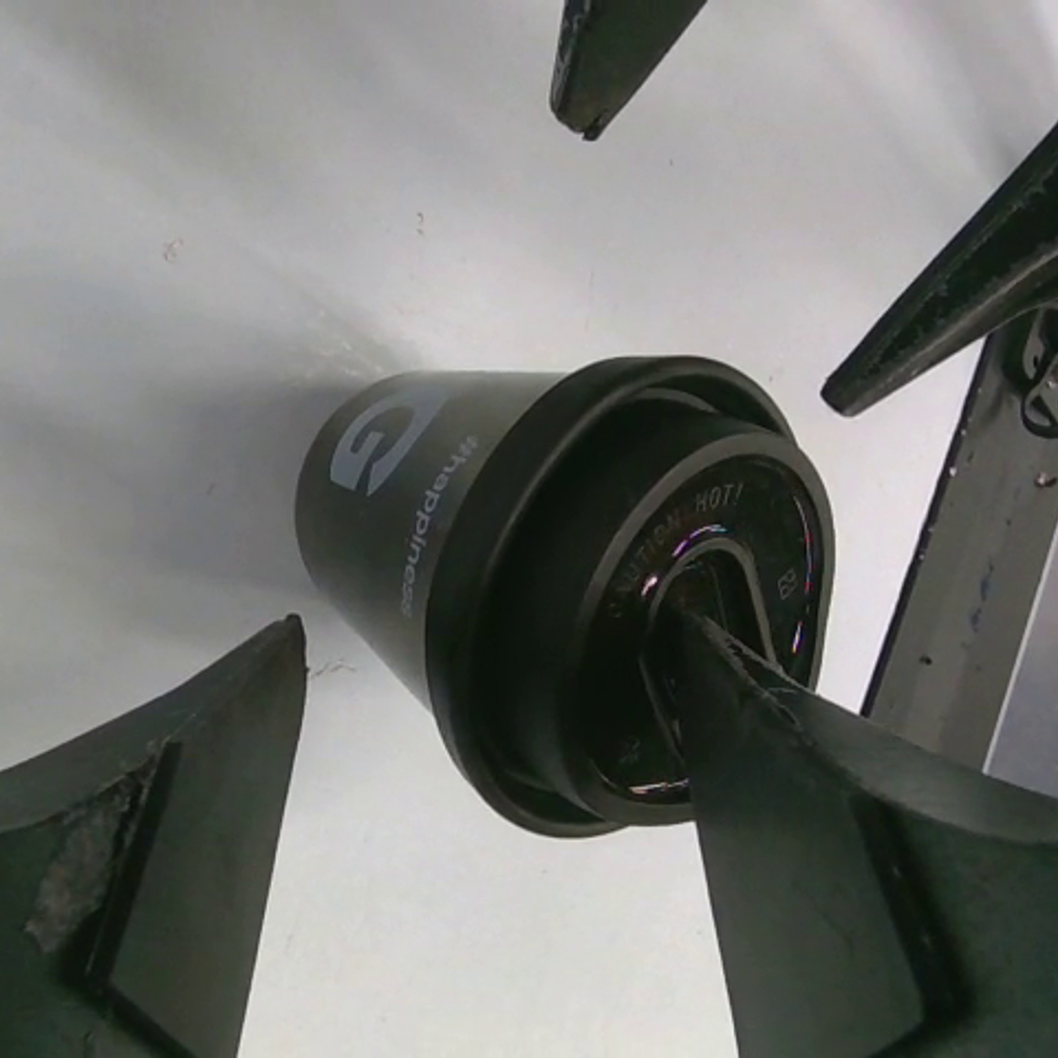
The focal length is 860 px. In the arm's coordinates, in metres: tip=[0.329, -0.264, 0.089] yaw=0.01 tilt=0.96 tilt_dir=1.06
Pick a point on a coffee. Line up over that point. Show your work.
Coffee: at (510, 552)
Where the gripper would land: (483, 638)
Offset right in the image ≈ -0.006 m (measured in the arm's xy plane; from this camera angle, the point appears right of the landing spot)
Offset up in the image ≈ 0.017 m
Image right, in the arm's axes = (cos(yaw), sin(yaw)) = (cos(0.01), sin(0.01)) = (1.000, 0.010)
Image up, in the arm's axes = (-sin(yaw), cos(yaw)) = (-0.010, 1.000)
Move = offset right × image right + offset up × image up = -0.006 × (1.000, 0.010) + 0.017 × (-0.010, 1.000) = (-0.006, 0.017) m
Target = tip + move = (0.329, -0.264) + (-0.006, 0.017) = (0.323, -0.247) m
Length of the move = √((-0.006)² + 0.017²) = 0.018 m
Lined up already (within 0.02 m)? 0.018 < 0.02, so yes
